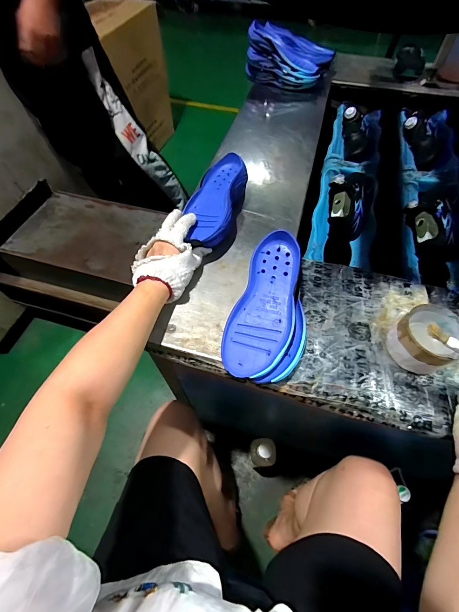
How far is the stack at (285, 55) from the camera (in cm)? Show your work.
Edge pixels: (248, 32), (330, 66)
Physical span ≈ 25.0 cm
Span in pixels = √((330 - 248)² + (66 - 32)²) = 89 px
Focal length ≈ 290 px
Depth = focal length × physical span / span in pixels = 290 × 25.0 / 89 = 81.5 cm
